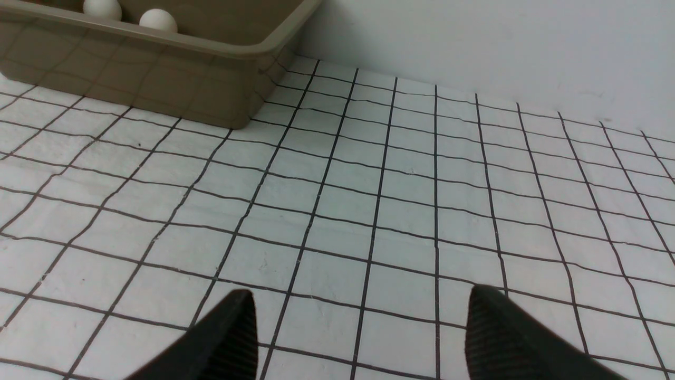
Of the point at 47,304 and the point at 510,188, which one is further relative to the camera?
the point at 510,188

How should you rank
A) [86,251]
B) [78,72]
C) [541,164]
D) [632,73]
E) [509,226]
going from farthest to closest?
[632,73], [541,164], [78,72], [509,226], [86,251]

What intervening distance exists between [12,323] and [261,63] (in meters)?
0.26

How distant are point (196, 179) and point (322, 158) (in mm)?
112

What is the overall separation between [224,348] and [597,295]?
328 millimetres

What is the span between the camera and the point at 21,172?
1.181ft

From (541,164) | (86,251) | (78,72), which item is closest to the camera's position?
(86,251)

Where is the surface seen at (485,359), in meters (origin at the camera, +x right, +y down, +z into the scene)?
(0.030, 0.035, 0.105)

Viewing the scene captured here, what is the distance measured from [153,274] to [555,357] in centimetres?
27.3

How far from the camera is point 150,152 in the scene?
0.40 metres

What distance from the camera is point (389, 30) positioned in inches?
21.98

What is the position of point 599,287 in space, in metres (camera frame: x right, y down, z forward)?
(0.184, 0.065, 0.352)

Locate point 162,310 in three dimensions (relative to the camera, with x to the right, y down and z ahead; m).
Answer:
(-0.110, 0.066, 0.285)

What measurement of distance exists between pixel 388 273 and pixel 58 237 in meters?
0.22

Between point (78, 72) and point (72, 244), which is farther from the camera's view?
point (78, 72)

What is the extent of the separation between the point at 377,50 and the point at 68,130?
0.34 metres

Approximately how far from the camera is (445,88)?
22.97 inches

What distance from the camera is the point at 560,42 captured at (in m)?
0.53

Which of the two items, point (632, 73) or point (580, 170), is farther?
point (632, 73)

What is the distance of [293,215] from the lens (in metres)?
0.37

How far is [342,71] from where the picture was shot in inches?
22.92

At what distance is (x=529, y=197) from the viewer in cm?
42.8

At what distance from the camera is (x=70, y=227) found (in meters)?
0.33
